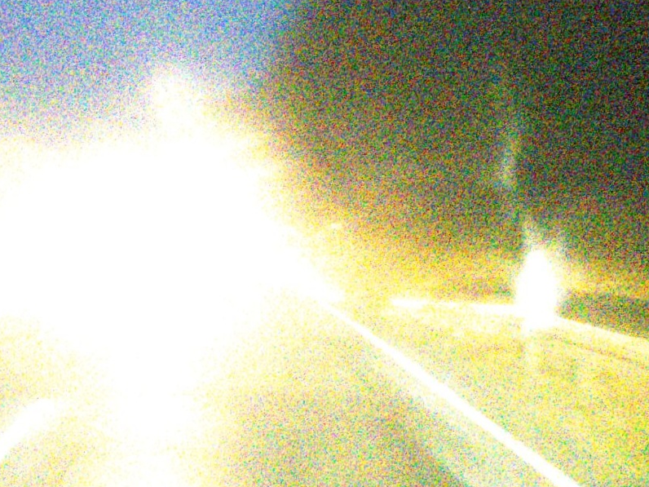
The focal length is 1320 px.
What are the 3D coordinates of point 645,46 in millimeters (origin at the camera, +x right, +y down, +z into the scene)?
(5474, -3213, 22771)

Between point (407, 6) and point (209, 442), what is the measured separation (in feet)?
93.1

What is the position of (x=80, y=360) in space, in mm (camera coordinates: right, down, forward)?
(-2590, 1188, 13893)

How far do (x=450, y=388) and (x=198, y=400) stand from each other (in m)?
2.52

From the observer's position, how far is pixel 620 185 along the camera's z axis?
18784 mm

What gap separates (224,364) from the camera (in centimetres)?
1369

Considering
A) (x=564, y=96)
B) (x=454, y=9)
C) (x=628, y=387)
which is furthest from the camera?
(x=454, y=9)

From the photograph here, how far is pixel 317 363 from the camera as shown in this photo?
543 inches

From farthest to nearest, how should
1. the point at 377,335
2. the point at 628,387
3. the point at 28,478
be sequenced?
the point at 377,335, the point at 628,387, the point at 28,478

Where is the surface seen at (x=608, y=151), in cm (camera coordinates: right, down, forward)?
(476, -148, 2234)

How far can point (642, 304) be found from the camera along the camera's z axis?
13.9m

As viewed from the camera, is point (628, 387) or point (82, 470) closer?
point (82, 470)

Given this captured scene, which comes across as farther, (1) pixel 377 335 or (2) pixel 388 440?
(1) pixel 377 335

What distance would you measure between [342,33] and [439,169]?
652 centimetres

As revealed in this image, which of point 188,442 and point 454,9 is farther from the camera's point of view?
point 454,9

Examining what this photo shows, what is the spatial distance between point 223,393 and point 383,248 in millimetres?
22321

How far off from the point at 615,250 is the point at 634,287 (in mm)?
1588

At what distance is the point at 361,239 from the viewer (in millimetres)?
38791

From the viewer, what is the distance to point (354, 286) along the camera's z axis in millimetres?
26171

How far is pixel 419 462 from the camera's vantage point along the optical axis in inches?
331

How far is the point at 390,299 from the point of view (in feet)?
75.1

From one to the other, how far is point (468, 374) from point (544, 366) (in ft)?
2.48

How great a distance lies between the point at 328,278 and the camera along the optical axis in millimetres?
29369
